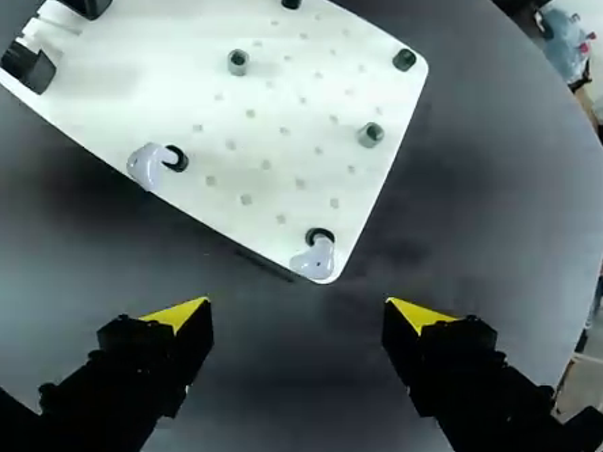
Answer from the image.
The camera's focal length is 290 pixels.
Point column 484, row 192 closer than point column 139, row 197? Answer: Nope.
need distance point column 433, row 170 to point column 298, row 303
Round it. Answer: It's about 0.11 metres.
How far away does point column 425, row 72 sit from the point where this was shot? Round it. Answer: I'd estimate 0.16 metres.
Range to point column 228, row 230? Round it. Answer: Close to 0.14 metres.
How far is point column 433, row 170 from me, looking through this camera? Round it. Answer: It's roughly 0.16 metres from the lens.
